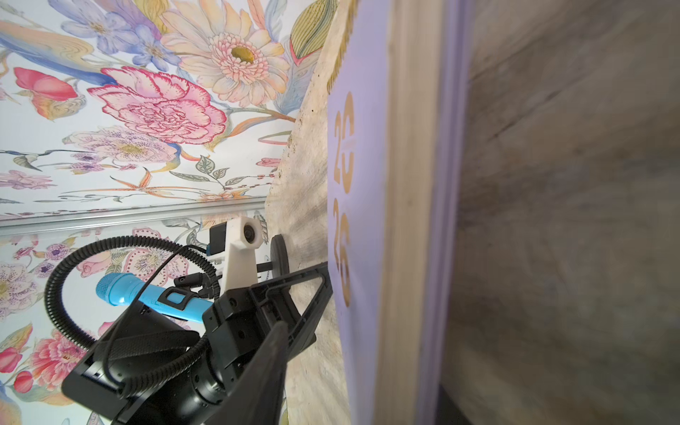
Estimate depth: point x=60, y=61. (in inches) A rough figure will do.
8 inches

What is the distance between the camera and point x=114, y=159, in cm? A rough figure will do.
39 centimeters

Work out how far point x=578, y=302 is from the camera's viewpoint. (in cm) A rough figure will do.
6 centimeters

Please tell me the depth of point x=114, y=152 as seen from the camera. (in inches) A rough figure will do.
14 inches

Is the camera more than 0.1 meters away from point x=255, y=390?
no

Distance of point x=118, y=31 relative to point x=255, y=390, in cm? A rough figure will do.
27 centimeters

